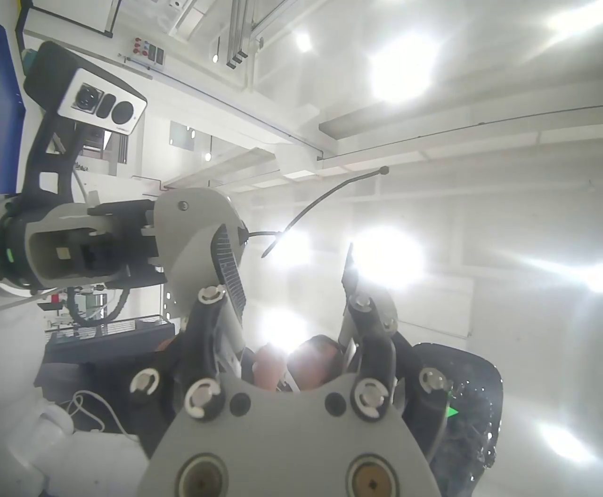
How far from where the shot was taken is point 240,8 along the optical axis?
13.253 ft

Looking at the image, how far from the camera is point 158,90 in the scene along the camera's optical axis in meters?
3.85

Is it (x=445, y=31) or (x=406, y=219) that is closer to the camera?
(x=445, y=31)

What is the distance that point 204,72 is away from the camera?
409.8cm

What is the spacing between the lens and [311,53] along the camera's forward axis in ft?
15.68

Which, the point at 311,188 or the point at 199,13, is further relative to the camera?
the point at 311,188

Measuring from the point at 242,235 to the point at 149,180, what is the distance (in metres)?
8.67

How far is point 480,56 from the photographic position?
3.78m

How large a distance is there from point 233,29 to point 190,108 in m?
1.75

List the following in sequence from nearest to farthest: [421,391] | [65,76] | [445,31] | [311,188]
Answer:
[421,391] < [65,76] < [445,31] < [311,188]

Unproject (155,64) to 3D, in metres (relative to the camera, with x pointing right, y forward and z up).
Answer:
(-2.286, 3.507, 3.054)

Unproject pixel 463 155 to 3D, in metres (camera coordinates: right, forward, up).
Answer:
(3.868, 4.931, 2.111)

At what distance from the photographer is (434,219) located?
17.891ft

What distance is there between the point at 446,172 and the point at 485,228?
1.62 metres

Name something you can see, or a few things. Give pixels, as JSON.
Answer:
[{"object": "zip tie", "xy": [321, 198]}]

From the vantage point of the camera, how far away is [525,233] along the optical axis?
152.82 inches

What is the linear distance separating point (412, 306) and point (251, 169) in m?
6.58

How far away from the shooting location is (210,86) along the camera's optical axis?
13.899ft
